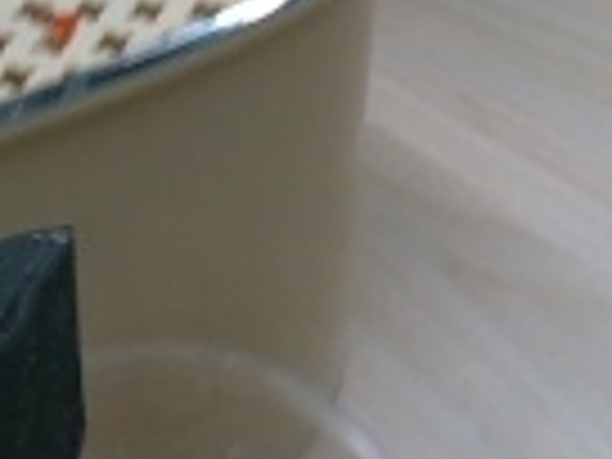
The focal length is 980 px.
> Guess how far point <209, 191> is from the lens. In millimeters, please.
150
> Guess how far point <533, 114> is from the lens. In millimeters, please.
312
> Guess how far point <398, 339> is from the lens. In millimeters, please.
254
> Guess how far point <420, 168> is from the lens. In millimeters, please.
299
